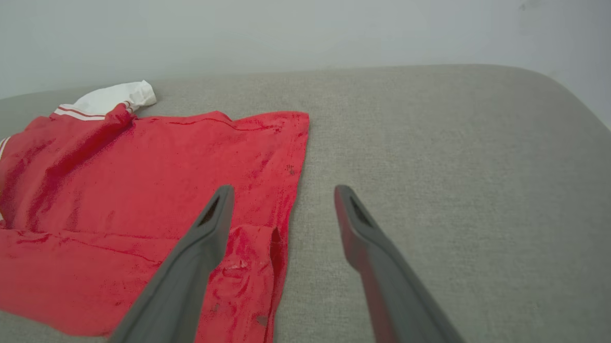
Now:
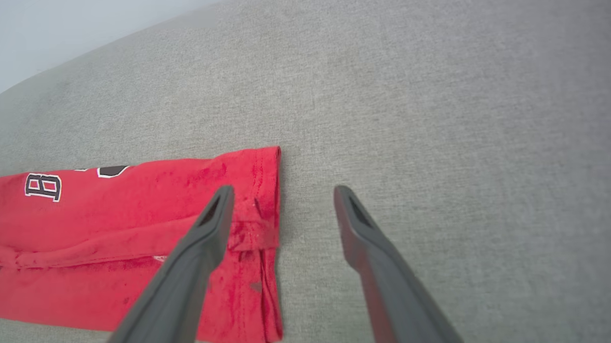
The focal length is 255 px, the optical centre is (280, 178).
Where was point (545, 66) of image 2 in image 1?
[526, 206]
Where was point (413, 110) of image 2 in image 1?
[411, 225]
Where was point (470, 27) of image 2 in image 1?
[463, 156]
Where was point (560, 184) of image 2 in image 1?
[538, 324]
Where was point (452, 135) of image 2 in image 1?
[445, 258]
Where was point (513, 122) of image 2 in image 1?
[498, 255]
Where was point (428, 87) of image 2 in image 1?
[425, 206]
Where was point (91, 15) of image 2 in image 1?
[112, 50]
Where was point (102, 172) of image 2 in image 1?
moved
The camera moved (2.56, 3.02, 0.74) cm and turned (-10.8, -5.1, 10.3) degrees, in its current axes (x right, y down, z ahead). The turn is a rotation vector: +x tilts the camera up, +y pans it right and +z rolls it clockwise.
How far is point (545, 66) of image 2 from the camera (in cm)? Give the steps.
Same point in image 1: (526, 206)
Lens distortion: too large to triangulate
Depth by eye ≈ 17.3 cm
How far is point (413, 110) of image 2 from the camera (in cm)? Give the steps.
Same point in image 1: (411, 225)
Lens distortion: small
With the camera's turn undone = (411, 225) rotated by (10.8, 5.1, -10.3) degrees = (442, 151)
Shift in y = 151 - 110 = 41 px
Pixels from centre = 151 - 178 = -27 px
Depth = (focal length × move down - pixels from centre × move ahead) / shift = (255 × 3.02 - (-27) × 0.74) / 41 = (770.1 - (-19.98)) / 41 = 790.08 / 41 = 19.3 cm
